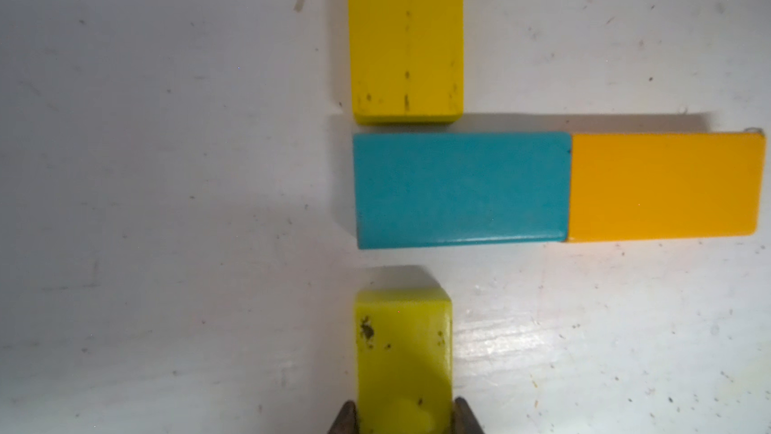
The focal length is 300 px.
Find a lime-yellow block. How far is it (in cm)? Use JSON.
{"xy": [403, 340], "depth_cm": 8.3}
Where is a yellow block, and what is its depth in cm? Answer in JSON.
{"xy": [405, 47], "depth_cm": 7.7}
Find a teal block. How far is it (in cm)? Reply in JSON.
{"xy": [460, 189], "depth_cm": 8.2}
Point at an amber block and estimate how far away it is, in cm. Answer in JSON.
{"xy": [664, 186], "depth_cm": 8.6}
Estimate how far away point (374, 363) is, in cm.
8.3
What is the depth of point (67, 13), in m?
0.081
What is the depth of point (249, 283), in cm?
9.5
